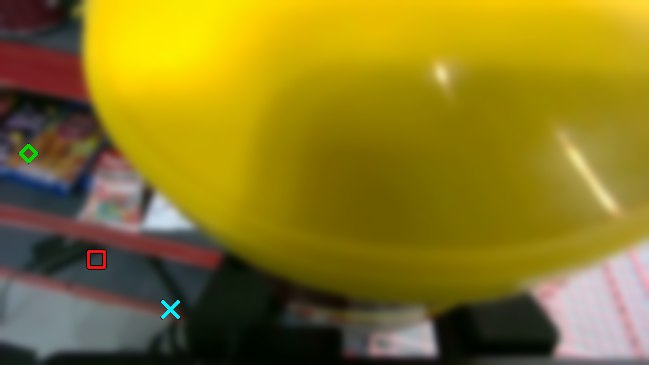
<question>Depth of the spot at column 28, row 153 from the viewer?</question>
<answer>69.1cm</answer>
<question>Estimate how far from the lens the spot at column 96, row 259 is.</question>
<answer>101.3cm</answer>
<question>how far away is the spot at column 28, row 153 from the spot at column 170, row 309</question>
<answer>53.6cm</answer>
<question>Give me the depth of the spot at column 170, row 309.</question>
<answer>96.2cm</answer>
